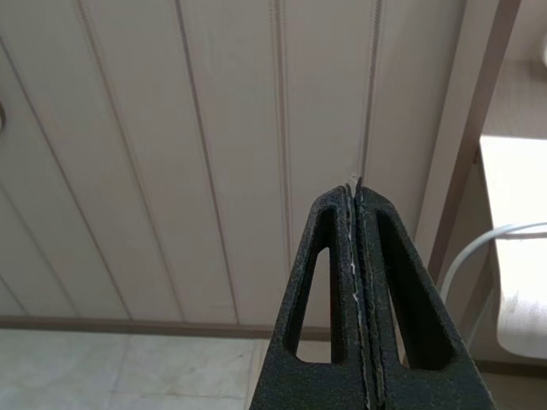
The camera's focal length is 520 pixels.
closer to camera: pixel (49, 18) or pixel (404, 180)?
pixel (49, 18)
camera to pixel (421, 185) distance pls
In cm, please. Just the number.
79.8
Report the point-to-point distance between pixel (404, 180) and pixel (245, 360). In cm, please. Just the number.
55.1
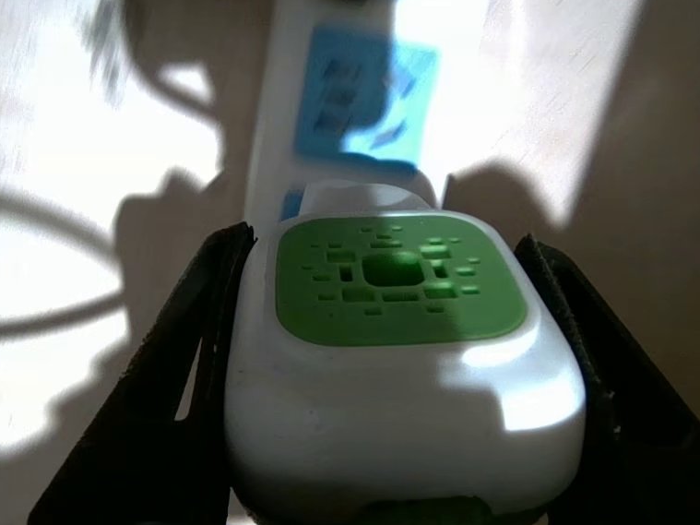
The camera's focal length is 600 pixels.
closer to camera: pixel (395, 221) or pixel (569, 228)?
pixel (395, 221)
camera to pixel (57, 370) distance pls
In cm, please. Just the number.
20.0
Report the point-to-point distance between pixel (57, 370) and pixel (395, 221). In cm, please. Just the number.
15.4
